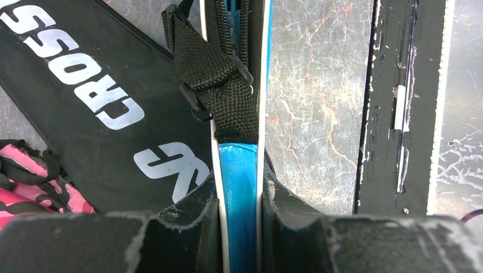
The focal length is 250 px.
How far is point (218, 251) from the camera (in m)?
0.103
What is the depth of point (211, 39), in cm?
10.3
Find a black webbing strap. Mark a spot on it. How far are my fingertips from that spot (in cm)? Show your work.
Where the fingertips would meet: pixel (241, 168), depth ≈ 14.9 cm
Black webbing strap: pixel (212, 72), depth ≈ 9.3 cm
Forward = object depth − fingertip depth = 9.3 − 14.9 = -5.6 cm
Right of the fingertips ≈ -1.0 cm
Down from the fingertips ≈ -4.3 cm
Distance = √(forward² + right² + down²) = √((-5.6)² + (-1.0)² + (-4.3)²) = 7.1 cm
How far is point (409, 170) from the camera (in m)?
0.384
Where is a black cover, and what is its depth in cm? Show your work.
Pixel: (96, 149)
Opposite edges: (42, 136), (161, 47)
Apparent size = √((161 − 42)² + (136 − 47)²) = 149 px
Real size ≈ 19.2 cm
Depth = focal length × real size ÷ apparent size = 250 × 19.2 ÷ 149 = 32.2 cm
